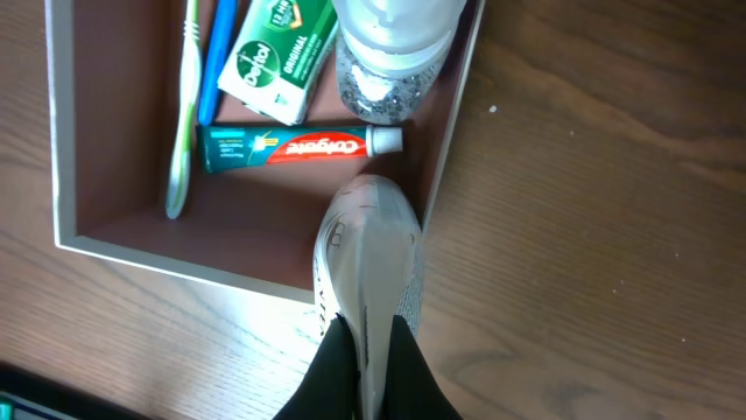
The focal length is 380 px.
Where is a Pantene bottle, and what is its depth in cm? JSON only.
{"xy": [398, 70], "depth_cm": 14.1}
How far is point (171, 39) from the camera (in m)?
0.256
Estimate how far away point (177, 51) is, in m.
0.257
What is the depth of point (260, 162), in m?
0.262
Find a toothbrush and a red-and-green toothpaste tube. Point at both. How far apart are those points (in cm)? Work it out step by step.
Toothbrush: at (190, 76), depth ~ 24.5 cm
Red-and-green toothpaste tube: at (237, 146), depth ~ 26.0 cm
Offset in the image plane ~ 5.0 cm
Depth offset = 26.0 - 24.5 = 1.5 cm
Straight-line distance = sqrt(offset in the image plane**2 + depth offset**2) = sqrt(5.0**2 + 1.5**2) = 5.2 cm
